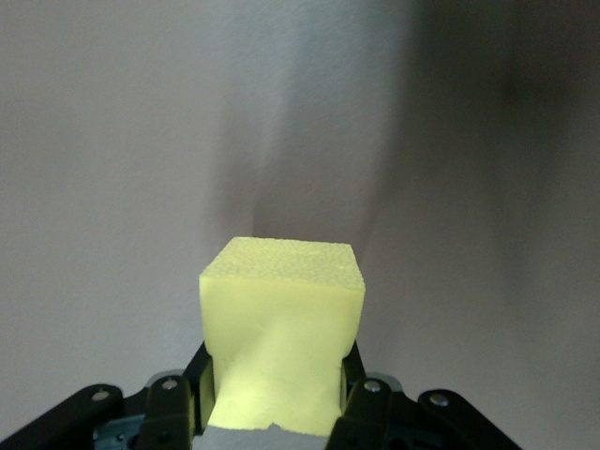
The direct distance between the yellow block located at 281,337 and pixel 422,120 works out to 15.1 centimeters.
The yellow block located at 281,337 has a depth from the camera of 12.7 centimeters.
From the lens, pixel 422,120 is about 20.9 centimeters away.
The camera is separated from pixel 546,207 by 21.8 centimeters.
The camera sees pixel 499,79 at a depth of 20.7 centimeters.
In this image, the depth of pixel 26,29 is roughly 19.7 centimeters.
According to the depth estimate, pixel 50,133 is 20.5 centimeters from the camera.
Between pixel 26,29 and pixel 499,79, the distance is 26.4 centimeters.
